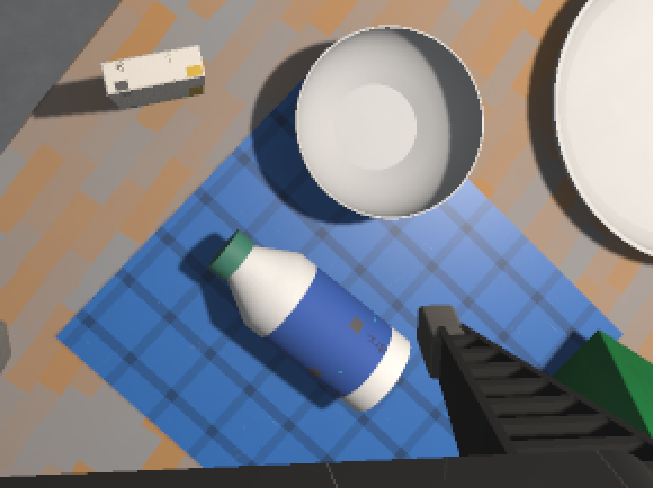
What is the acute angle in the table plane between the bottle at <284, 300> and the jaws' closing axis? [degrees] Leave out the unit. 41
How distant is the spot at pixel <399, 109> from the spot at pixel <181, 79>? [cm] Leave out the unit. 16
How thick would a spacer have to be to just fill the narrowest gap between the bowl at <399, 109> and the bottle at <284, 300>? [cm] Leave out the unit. 4
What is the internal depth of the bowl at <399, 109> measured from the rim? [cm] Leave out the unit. 4
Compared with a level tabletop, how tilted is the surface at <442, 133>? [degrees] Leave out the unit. 41
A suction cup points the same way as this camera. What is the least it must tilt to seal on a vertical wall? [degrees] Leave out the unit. 79
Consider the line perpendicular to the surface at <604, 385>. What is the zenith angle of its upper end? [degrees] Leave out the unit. 90
